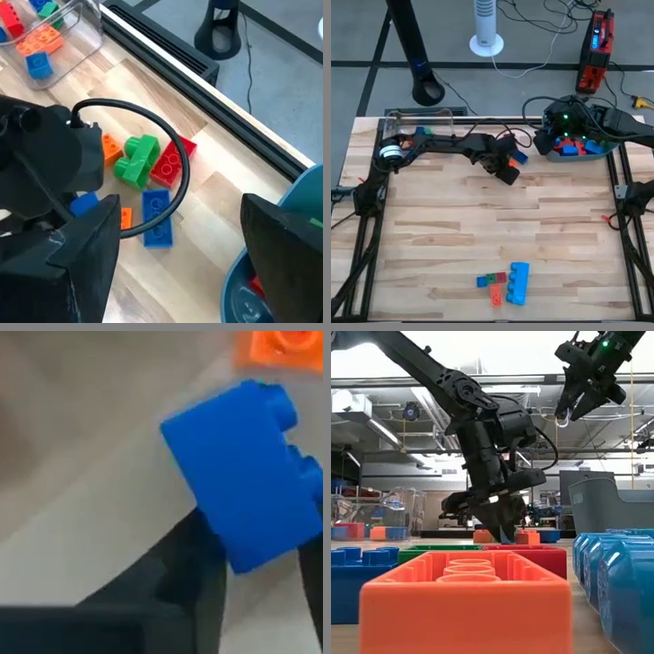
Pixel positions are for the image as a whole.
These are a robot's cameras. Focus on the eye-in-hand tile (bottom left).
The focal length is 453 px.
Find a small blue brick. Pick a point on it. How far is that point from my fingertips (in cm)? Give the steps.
Where the fingertips would meet: pixel (264, 511), depth ≈ 11.0 cm
Small blue brick: pixel (247, 479), depth ≈ 8.2 cm
Forward = object depth - fingertip depth = 8.2 - 11.0 = -2.8 cm
Right of the fingertips ≈ -0.6 cm
Down from the fingertips ≈ -1.1 cm
Total distance = √(forward² + right² + down²) = √((-2.8)² + (-0.6)² + (-1.1)²) = 3.1 cm
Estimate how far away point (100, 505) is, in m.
0.110
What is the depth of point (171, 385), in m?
0.111
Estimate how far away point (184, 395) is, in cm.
11.1
